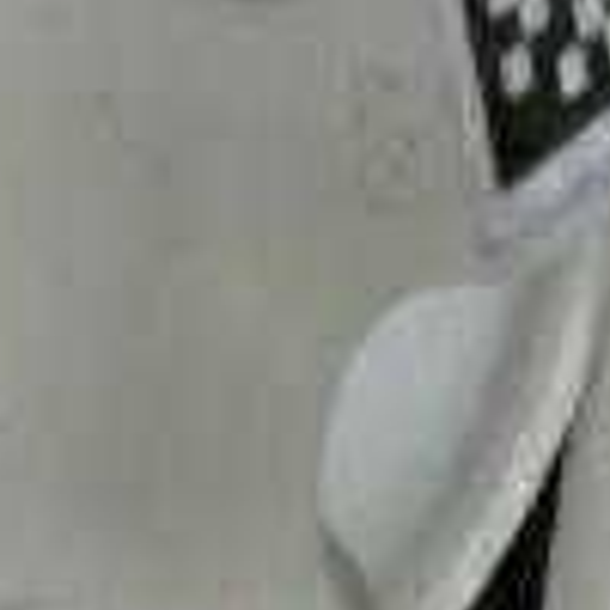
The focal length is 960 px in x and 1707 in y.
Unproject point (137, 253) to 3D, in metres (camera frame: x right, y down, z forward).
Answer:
(-0.016, -0.003, 0.093)

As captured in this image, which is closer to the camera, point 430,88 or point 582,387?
point 430,88

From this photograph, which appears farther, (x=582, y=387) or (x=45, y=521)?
(x=582, y=387)

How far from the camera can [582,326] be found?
0.21 m

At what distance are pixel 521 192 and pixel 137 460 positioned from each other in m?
0.04

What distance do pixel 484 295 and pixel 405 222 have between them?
0.13 metres

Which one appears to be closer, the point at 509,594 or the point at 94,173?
the point at 94,173

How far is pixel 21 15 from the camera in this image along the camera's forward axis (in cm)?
8.8

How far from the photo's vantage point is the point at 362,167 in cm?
9.4

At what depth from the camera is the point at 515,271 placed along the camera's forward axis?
0.10 metres

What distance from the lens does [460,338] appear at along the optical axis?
0.720ft

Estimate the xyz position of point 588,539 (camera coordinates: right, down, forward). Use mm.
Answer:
(62, 29, 217)

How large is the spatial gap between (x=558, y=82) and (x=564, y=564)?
0.14 m

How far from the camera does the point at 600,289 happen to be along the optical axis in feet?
0.68

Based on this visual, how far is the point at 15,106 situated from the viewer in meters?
0.09

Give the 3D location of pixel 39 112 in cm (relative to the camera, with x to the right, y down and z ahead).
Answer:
(-2.5, -1.0, 9.0)

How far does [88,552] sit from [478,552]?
134mm

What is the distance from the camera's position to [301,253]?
0.10 meters

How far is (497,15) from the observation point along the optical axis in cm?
9.4
